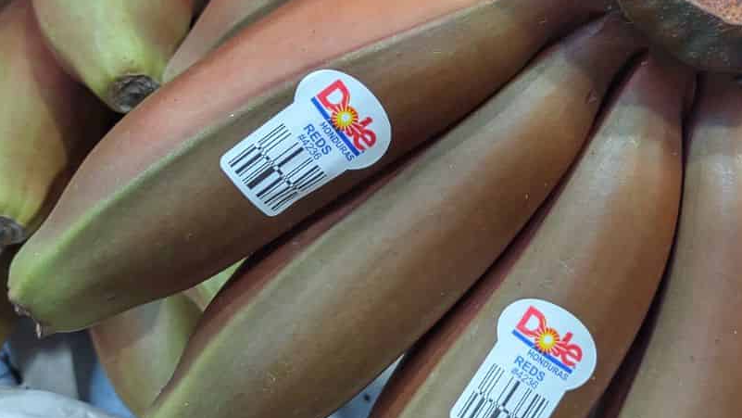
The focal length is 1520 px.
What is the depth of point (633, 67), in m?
0.383
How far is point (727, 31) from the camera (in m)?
0.356
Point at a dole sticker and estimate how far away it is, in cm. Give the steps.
Position in the image: (309, 143)
Opposite edges: (237, 187), (378, 98)
Apparent span = √((378 - 237)² + (187 - 98)²) = 167 px
True span ≈ 4.0 cm
Depth = focal length · true span / apparent span = 1520 · 4.0 / 167 = 36.4 cm
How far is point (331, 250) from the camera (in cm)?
37.5
